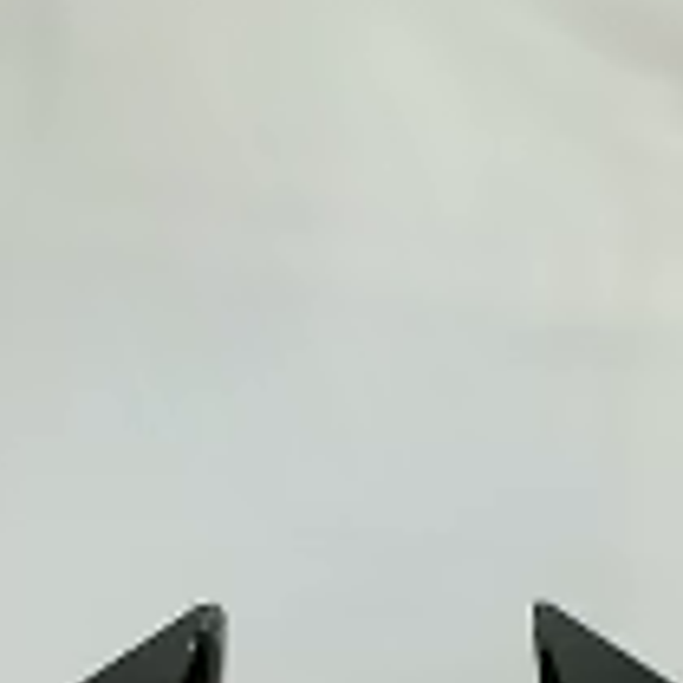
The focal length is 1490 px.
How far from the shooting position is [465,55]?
30.6cm

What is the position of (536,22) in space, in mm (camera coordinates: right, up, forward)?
(39, 63, 301)

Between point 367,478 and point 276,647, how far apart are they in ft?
0.166

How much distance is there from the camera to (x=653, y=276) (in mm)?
307

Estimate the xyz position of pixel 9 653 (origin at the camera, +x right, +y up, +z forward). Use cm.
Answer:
(-8.5, -8.0, 37.5)

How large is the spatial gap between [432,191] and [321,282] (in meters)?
0.032

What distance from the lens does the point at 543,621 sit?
16.2cm

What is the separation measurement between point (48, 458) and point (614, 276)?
0.142 m

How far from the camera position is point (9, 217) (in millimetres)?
344

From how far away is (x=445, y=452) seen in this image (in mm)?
329

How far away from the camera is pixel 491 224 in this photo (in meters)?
0.313

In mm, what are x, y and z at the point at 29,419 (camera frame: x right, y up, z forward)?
(-75, -19, 356)

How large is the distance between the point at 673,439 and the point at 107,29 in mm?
150

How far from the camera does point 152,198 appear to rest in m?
0.333

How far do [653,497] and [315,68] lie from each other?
0.379ft

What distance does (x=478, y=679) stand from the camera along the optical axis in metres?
0.340

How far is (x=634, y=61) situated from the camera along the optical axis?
29.7cm

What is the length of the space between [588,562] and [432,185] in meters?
0.089
